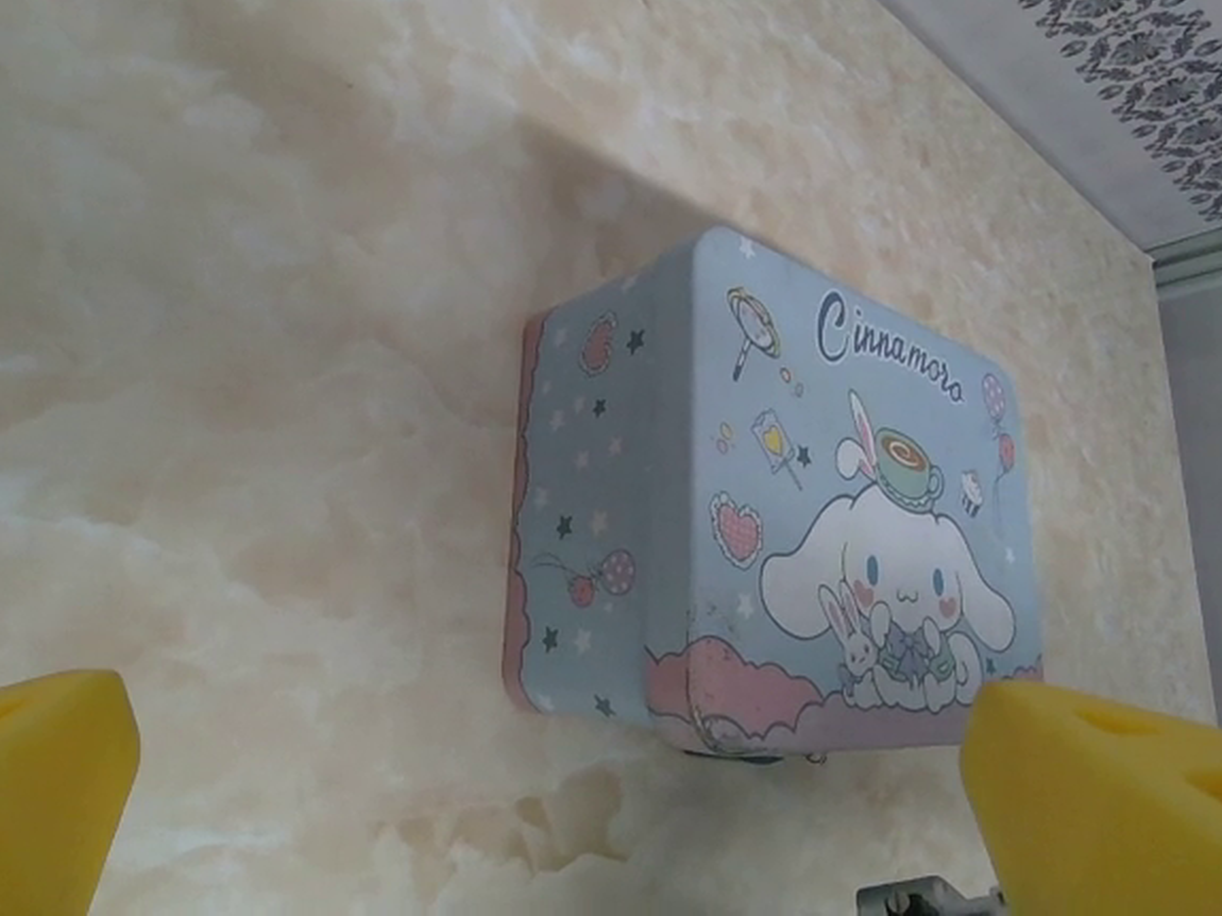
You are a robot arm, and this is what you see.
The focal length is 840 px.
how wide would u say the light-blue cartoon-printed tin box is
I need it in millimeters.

129 millimetres

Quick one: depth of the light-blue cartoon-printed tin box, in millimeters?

219 millimetres

